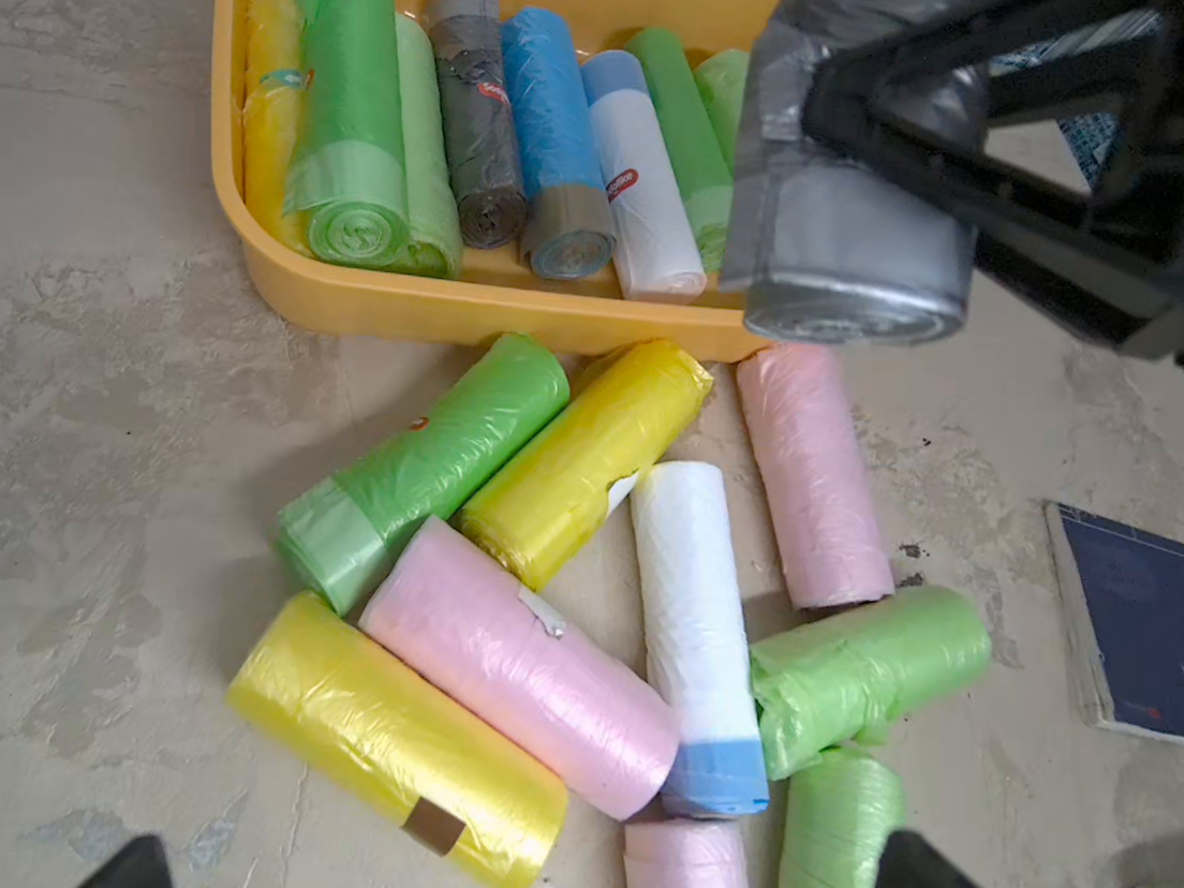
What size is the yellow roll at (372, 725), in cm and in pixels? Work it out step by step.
Physical span ≈ 12.7 cm
Opposite edges: (259, 640), (546, 856)
Span in the image = sqrt((546 - 259)^2 + (856 - 640)^2) = 359 px
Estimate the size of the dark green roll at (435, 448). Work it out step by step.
Physical span ≈ 14.4 cm
Opposite edges: (298, 577), (544, 347)
Span in the image = sqrt((544 - 298)^2 + (577 - 347)^2) = 337 px
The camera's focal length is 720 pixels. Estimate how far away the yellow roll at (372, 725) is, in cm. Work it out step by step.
Depth = focal length * physical span / span in the image = 720 * 12.7 / 359 = 25.5 cm
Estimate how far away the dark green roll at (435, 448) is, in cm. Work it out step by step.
Depth = focal length * physical span / span in the image = 720 * 14.4 / 337 = 30.8 cm
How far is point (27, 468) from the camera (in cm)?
28.5
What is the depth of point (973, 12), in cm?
14.5
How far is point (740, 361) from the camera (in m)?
0.41
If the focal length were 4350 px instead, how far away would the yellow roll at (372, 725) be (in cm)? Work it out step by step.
Depth = focal length * physical span / span in the image = 4350 * 12.7 / 359 = 153.9 cm
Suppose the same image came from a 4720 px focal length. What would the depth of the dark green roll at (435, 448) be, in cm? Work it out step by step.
Depth = focal length * physical span / span in the image = 4720 * 14.4 / 337 = 201.7 cm
